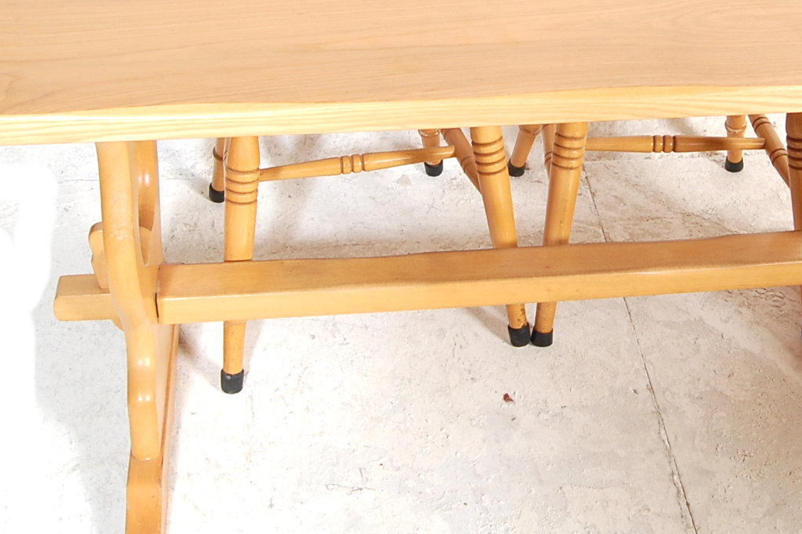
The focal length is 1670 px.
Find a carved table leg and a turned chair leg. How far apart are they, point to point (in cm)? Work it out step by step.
Carved table leg: at (140, 336), depth ~ 199.5 cm
Turned chair leg: at (237, 245), depth ~ 215.5 cm
Gap across the image ~ 12.9 cm
Depth gap = 215.5 - 199.5 = 16.0 cm
Distance = sqrt(gap across the image**2 + depth gap**2) = sqrt(12.9**2 + 16.0**2) = 20.6 cm
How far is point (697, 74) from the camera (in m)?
1.605
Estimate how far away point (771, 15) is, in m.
1.698
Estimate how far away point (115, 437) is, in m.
2.097
